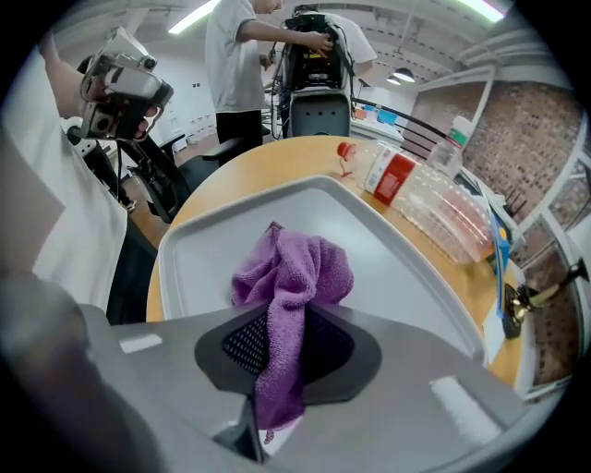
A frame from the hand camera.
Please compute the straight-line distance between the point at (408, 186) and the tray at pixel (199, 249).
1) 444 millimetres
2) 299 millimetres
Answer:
2
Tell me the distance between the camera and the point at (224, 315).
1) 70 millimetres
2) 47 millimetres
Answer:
1
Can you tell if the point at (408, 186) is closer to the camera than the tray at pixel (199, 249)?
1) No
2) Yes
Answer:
1
